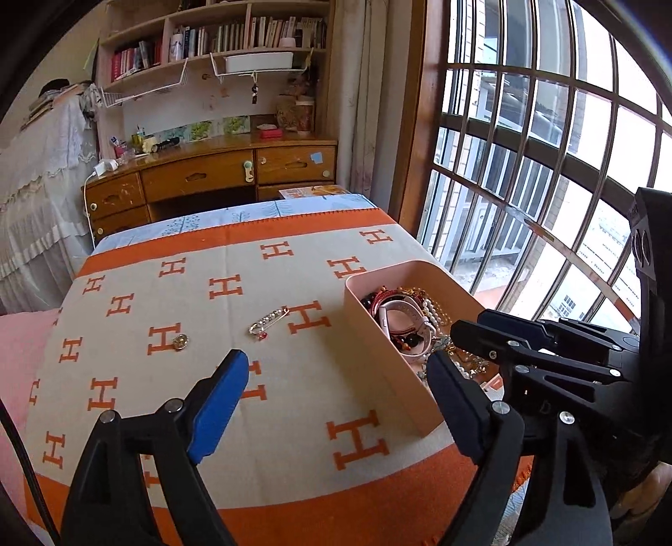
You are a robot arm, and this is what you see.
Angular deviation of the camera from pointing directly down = 53°
